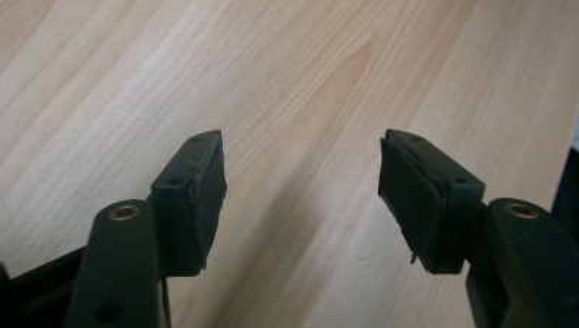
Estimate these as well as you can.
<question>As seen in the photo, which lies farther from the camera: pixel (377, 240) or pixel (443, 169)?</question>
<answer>Pixel (377, 240)</answer>
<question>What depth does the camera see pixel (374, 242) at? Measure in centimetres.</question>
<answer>Approximately 13.9 cm</answer>
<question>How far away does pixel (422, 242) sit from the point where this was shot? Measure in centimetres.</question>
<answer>Approximately 8.2 cm</answer>
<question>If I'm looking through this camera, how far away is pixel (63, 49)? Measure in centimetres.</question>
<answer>Approximately 13.3 cm</answer>
